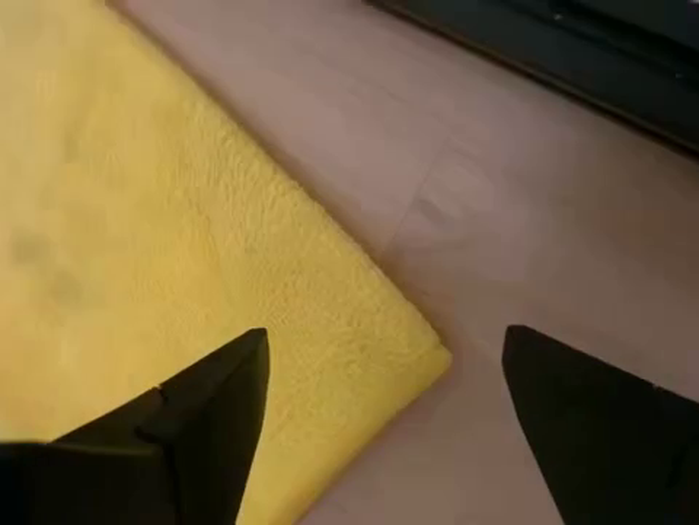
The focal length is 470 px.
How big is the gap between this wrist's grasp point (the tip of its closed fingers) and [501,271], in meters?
0.037

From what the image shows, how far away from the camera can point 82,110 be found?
0.584 feet

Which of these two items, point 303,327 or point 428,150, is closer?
point 428,150

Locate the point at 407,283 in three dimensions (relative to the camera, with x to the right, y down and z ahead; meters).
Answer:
(0.016, 0.006, 0.132)

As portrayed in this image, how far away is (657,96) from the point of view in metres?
0.094

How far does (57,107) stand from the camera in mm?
184

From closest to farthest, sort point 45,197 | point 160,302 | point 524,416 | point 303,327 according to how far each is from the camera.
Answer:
point 524,416 < point 303,327 < point 160,302 < point 45,197

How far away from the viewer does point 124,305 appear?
182 millimetres

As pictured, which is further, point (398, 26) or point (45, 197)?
point (45, 197)

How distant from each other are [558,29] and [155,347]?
163mm

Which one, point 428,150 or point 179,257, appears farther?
point 179,257

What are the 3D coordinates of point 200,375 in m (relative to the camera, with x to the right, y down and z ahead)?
(-0.025, 0.019, 0.078)

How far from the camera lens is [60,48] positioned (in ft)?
0.585

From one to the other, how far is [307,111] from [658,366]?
111 millimetres

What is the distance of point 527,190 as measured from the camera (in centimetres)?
11.5

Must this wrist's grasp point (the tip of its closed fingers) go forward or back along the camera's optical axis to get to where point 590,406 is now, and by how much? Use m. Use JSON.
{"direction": "back", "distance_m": 0.034}

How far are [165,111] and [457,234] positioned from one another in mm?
108

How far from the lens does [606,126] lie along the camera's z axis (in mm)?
106

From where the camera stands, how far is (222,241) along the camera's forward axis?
0.157 m

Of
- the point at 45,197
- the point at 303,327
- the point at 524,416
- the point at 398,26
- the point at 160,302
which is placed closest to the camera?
the point at 524,416

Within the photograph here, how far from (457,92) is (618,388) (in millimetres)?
78

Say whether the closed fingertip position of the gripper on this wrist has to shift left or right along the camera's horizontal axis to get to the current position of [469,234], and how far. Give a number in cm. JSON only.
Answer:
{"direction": "right", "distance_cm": 2.3}

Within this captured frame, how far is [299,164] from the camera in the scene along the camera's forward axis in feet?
0.463

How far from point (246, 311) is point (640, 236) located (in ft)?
0.372

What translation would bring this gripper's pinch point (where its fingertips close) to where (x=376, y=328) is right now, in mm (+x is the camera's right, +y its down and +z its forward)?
(0, 0, 28)

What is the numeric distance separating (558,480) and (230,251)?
0.372 ft

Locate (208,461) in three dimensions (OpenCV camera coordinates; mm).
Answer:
(-21, 30, 70)
